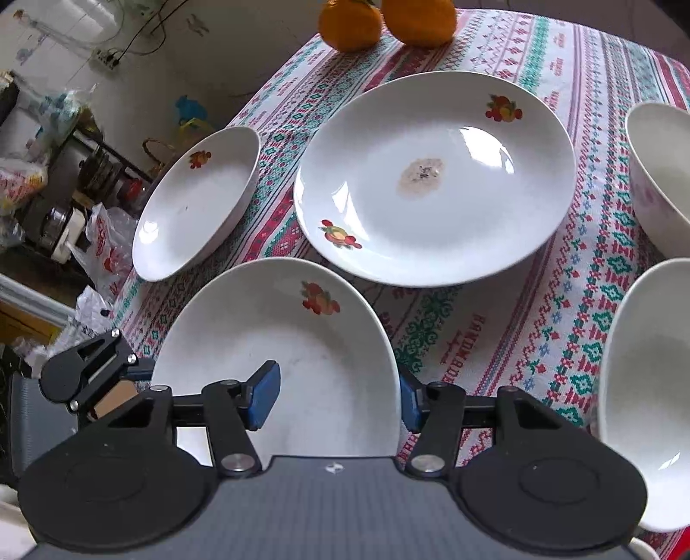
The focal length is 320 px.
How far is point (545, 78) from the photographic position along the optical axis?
7.39 inches

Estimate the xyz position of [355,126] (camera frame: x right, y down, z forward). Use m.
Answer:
(0.016, -0.130, 0.223)

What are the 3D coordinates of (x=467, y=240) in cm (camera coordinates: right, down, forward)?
(7.6, -3.2, 17.3)

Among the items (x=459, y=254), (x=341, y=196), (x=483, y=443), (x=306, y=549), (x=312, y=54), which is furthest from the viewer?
(x=312, y=54)

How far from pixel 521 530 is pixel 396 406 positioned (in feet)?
0.270

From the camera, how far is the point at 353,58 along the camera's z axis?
1.025ft

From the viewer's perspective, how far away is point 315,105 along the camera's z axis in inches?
11.79

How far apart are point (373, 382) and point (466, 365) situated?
2.04 inches

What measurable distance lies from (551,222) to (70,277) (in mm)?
1561

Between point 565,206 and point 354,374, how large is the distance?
13.5cm

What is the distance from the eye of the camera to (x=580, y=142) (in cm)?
15.9

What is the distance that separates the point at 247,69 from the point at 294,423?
1.670m

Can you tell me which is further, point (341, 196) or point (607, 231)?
point (341, 196)

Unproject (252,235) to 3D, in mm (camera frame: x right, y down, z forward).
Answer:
(-68, -50, 259)

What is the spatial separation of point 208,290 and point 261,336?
4.2 centimetres

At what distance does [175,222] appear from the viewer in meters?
0.320

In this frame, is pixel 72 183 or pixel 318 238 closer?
pixel 318 238

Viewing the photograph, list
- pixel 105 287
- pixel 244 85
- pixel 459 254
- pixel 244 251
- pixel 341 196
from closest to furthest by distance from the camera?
pixel 459 254
pixel 341 196
pixel 244 251
pixel 105 287
pixel 244 85

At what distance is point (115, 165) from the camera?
1.167m

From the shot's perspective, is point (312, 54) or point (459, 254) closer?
point (459, 254)

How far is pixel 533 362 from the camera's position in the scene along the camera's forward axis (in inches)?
5.35

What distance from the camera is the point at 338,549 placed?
0.120ft

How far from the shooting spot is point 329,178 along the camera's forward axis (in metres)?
0.218
